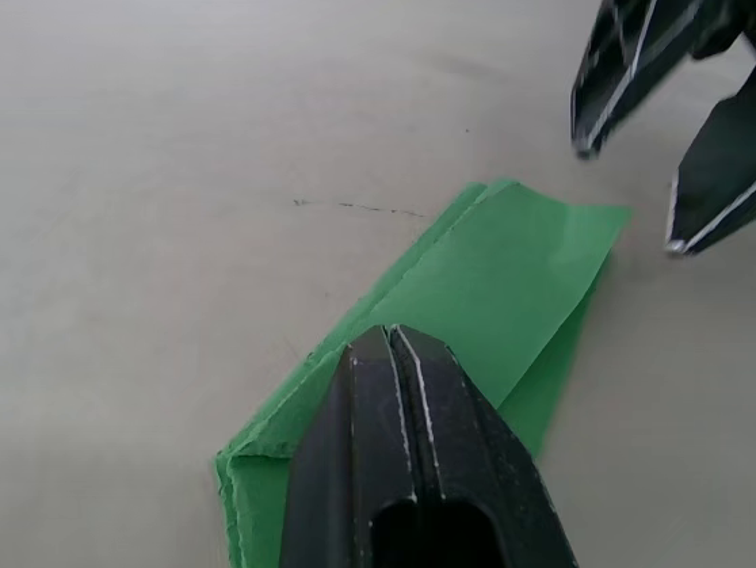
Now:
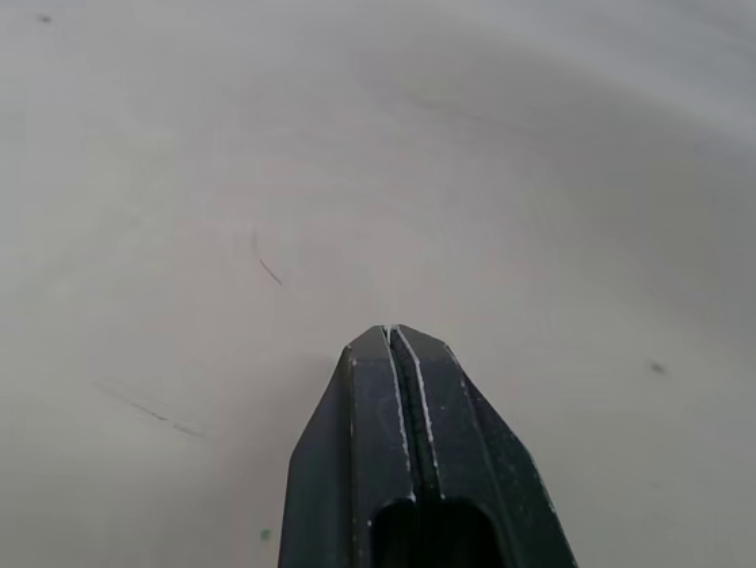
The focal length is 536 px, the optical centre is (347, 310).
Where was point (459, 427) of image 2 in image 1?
on the gripper
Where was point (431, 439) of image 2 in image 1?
on the gripper
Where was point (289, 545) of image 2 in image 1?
on the gripper
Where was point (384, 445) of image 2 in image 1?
on the gripper
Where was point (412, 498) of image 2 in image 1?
on the gripper
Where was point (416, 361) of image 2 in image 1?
on the gripper
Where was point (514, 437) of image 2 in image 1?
on the gripper
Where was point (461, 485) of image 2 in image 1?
on the gripper
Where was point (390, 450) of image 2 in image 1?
on the gripper
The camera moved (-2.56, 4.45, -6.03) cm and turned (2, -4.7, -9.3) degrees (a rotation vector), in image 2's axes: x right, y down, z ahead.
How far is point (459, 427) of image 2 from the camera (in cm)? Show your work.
Match in image 1: it moves with the camera, so can't triangulate
Depth ≈ 6.5 cm
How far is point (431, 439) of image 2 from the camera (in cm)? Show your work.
Match in image 1: it moves with the camera, so can't triangulate
Depth ≈ 6.3 cm
